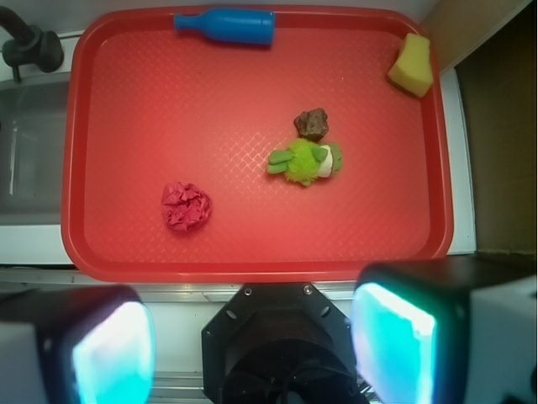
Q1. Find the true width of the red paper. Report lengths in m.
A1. 0.047 metres

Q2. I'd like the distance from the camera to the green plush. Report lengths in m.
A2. 0.262 metres

